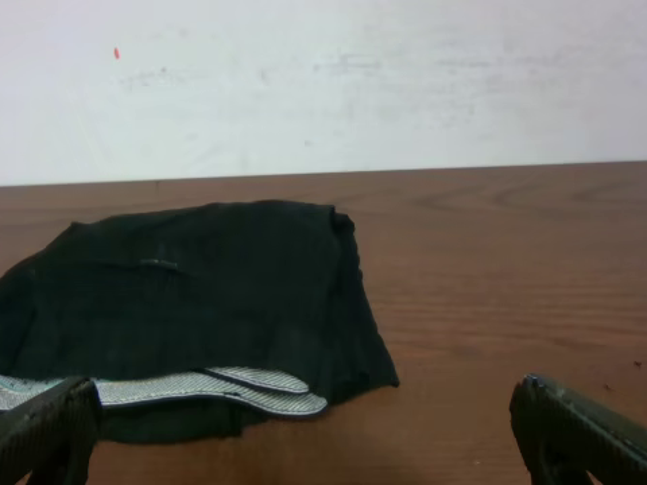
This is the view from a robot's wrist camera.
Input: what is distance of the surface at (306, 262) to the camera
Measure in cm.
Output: 34.3 cm
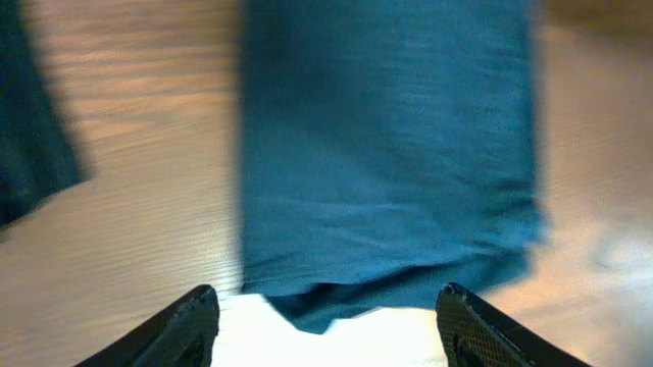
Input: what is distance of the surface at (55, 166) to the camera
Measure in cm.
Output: 22.9 cm
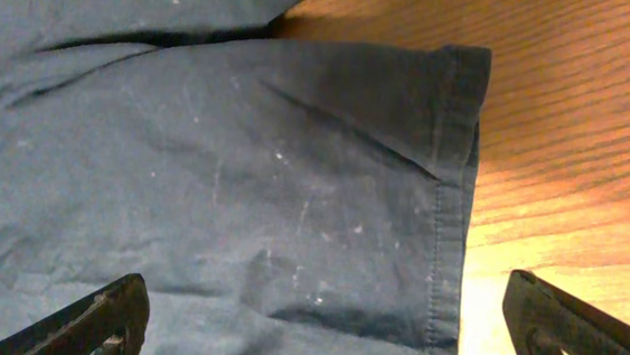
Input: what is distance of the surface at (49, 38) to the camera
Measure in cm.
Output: 21.4 cm
